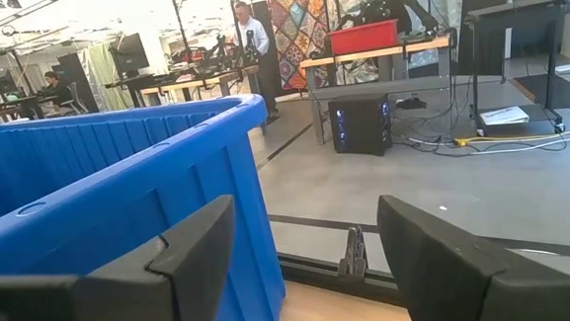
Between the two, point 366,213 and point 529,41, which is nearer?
point 366,213

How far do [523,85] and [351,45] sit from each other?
217.1 centimetres

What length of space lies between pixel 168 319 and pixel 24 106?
582.6 centimetres

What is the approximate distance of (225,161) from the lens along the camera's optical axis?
22.5 cm

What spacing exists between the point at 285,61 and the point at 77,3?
3.28m

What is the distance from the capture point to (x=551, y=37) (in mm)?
2524

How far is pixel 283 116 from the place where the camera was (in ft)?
15.91

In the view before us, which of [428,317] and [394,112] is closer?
[428,317]

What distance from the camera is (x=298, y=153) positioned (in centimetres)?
323.8

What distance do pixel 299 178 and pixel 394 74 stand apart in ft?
4.52

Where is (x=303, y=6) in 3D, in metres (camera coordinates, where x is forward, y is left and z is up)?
(5.278, -0.312, 2.567)

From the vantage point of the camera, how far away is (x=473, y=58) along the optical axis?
2.69 m

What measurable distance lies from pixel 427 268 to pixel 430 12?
340.6 cm

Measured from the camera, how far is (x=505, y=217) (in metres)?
1.70

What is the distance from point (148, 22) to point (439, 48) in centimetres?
366.4

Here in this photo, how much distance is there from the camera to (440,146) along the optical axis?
2697mm

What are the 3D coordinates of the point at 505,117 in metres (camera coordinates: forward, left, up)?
(2.696, -1.874, 0.369)

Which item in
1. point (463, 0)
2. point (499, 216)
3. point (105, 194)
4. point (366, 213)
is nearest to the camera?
point (105, 194)

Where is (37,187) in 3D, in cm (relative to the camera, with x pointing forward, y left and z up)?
(53.8, 42.5, -4.6)

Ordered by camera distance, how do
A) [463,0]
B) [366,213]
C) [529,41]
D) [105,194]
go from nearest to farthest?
[105,194]
[366,213]
[463,0]
[529,41]

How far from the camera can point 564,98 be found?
9.717ft

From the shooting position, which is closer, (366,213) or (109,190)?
(109,190)

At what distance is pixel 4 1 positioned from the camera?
14.441 ft
